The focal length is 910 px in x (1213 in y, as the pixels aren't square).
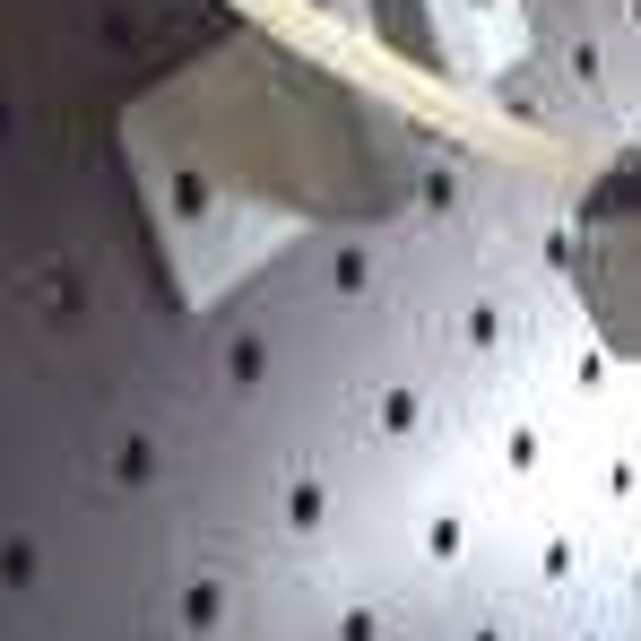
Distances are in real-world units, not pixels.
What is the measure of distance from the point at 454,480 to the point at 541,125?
0.06m

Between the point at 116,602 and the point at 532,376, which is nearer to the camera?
the point at 116,602

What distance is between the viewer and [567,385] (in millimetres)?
204

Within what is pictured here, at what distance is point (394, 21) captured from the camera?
0.15 meters

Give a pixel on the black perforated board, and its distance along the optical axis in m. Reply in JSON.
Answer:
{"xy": [116, 515], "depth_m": 0.153}

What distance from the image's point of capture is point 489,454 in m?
0.19

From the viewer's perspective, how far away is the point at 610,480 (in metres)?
0.22

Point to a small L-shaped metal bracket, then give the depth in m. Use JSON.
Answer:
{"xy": [290, 99], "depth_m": 0.153}

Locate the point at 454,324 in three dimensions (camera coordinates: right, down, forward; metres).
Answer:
(0.028, 0.001, 0.186)

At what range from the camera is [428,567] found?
187 mm

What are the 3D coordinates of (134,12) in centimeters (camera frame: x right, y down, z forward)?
(-3.2, -3.9, 14.9)

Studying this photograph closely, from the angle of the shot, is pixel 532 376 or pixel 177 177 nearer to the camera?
pixel 177 177

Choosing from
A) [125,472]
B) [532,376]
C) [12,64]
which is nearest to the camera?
[12,64]

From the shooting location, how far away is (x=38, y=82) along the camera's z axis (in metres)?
0.14

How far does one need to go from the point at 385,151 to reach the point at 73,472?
0.214 feet

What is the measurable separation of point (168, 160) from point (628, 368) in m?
0.12

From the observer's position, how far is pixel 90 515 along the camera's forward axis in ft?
0.49

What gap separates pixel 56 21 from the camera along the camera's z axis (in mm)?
142
